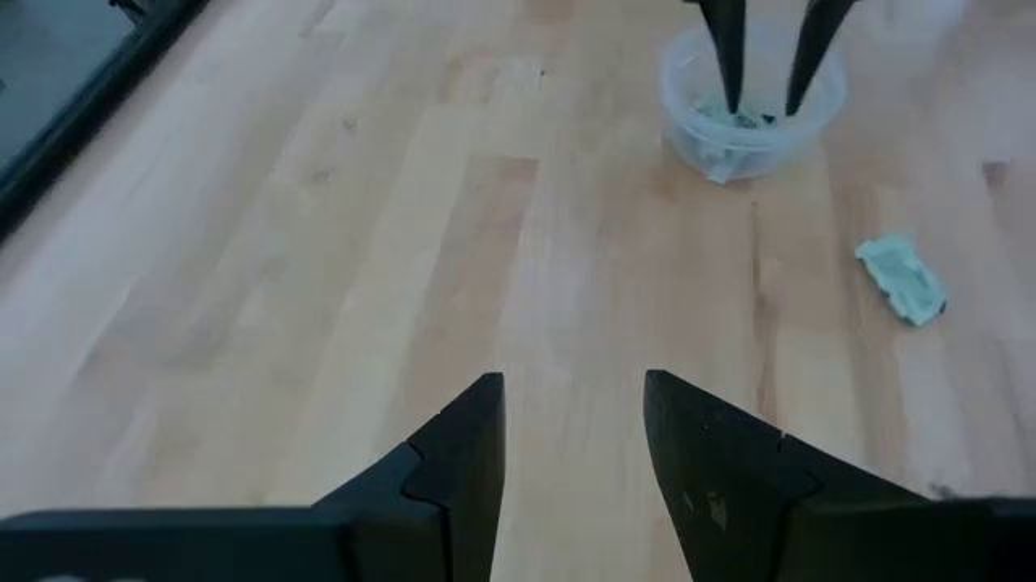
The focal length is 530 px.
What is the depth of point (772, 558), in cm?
6.2
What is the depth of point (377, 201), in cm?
34.8
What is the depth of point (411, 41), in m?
0.44
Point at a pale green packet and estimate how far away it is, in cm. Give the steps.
Position in the image: (908, 282)
Edge pixels: (877, 240), (933, 318)
Size in the image = √((933 - 877)² + (318 - 240)²) = 96 px
Physical size ≈ 5.2 cm
Distance from the camera = focal length × physical size / size in the image = 530 × 5.2 / 96 = 28.7 cm
